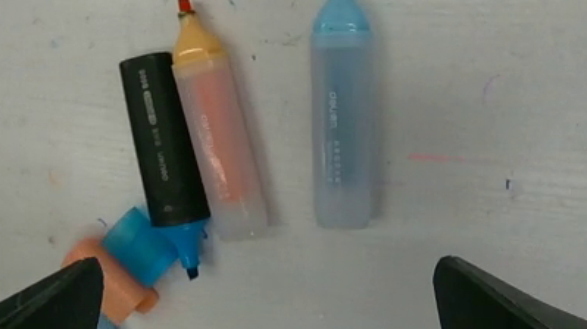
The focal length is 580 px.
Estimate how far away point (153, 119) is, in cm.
24.2
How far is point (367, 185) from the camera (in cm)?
23.0
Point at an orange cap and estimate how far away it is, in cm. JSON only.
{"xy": [124, 295], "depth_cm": 25.6}
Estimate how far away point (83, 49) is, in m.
0.258
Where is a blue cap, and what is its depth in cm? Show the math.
Location: (140, 248)
Edge pixels: (116, 223), (166, 273)
Apparent span = sqrt((166 - 116)**2 + (273 - 223)**2) = 71 px
Physical span ~ 3.1 cm
Distance = focal length * physical span / apparent span = 580 * 3.1 / 71 = 25.3 cm
